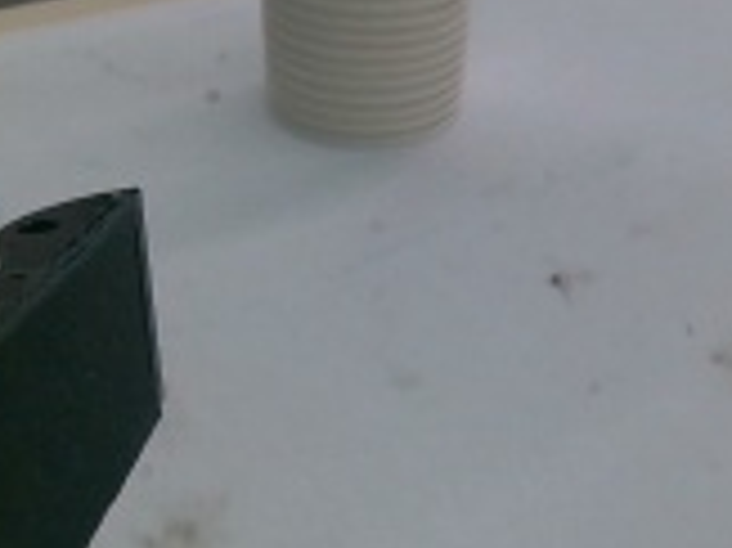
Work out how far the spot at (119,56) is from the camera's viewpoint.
0.387 m

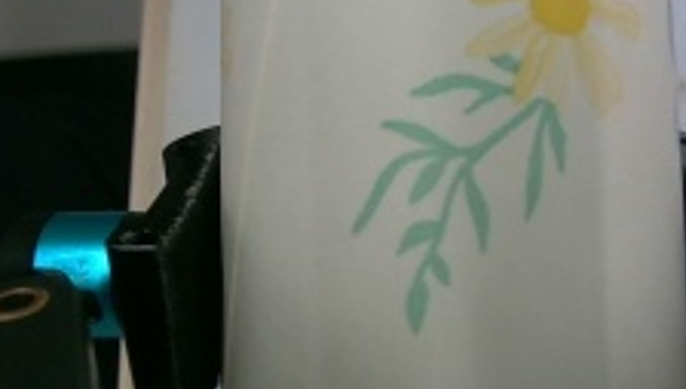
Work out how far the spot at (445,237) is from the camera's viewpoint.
0.067 m

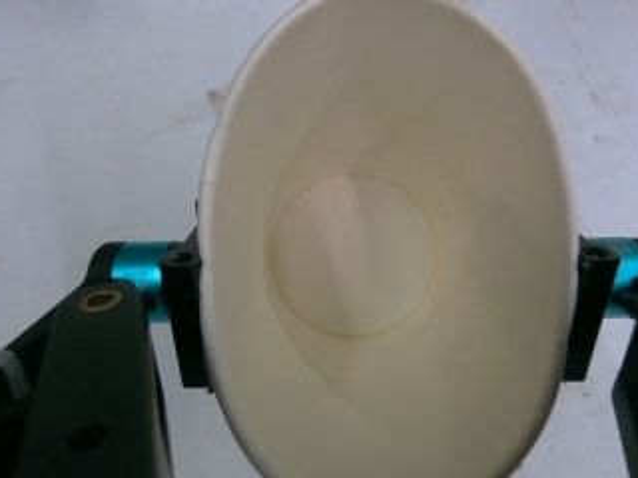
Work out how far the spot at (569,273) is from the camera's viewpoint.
0.081 m

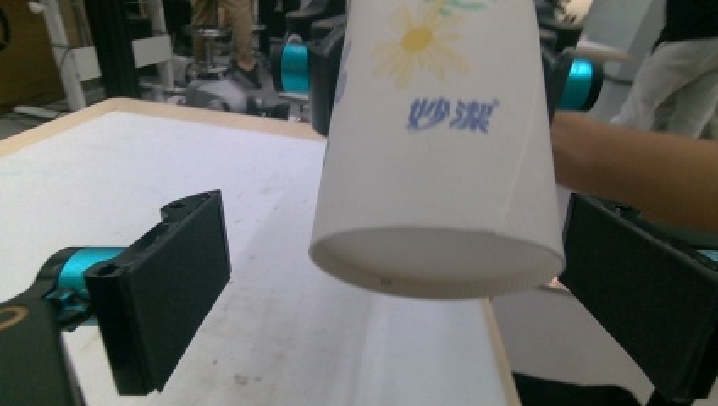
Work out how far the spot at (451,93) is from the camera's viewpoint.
0.080 m

